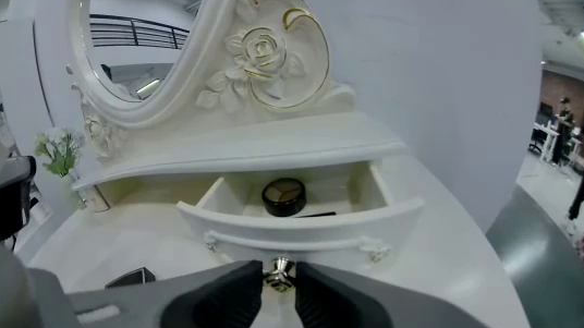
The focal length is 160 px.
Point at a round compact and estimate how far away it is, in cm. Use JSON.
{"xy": [283, 194], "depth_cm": 17.3}
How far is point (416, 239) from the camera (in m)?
0.135
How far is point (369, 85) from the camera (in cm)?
22.3
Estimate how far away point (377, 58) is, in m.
0.198
